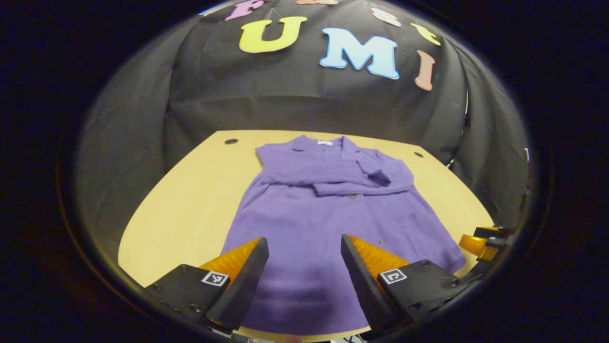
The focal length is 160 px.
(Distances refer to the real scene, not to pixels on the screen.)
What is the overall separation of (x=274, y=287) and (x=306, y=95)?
0.733 m

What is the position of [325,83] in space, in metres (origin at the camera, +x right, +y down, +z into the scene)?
(0.095, -0.460, 0.554)

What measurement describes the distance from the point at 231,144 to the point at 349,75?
60.8 centimetres

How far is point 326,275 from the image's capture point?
0.177 m

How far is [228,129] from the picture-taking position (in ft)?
2.371

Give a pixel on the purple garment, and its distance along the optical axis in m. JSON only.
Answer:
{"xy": [333, 214], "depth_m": 0.282}

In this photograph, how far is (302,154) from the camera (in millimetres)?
470

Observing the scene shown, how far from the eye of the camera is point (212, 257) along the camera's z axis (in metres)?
0.182

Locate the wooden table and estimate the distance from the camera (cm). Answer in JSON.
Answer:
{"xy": [190, 200], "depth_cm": 28.1}

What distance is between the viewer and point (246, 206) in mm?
282

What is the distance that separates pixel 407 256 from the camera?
0.187 m

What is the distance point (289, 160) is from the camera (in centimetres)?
42.7

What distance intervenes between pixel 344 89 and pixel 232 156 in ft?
1.837

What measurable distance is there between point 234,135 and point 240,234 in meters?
0.573

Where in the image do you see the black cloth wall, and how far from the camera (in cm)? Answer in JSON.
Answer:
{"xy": [295, 105], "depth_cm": 62.8}

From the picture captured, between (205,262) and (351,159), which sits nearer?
(205,262)

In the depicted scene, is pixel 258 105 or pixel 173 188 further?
pixel 258 105

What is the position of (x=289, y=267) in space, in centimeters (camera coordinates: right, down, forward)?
(-2.1, 15.4, 18.8)

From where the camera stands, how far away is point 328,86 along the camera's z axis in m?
0.564

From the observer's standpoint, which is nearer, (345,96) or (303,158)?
(303,158)
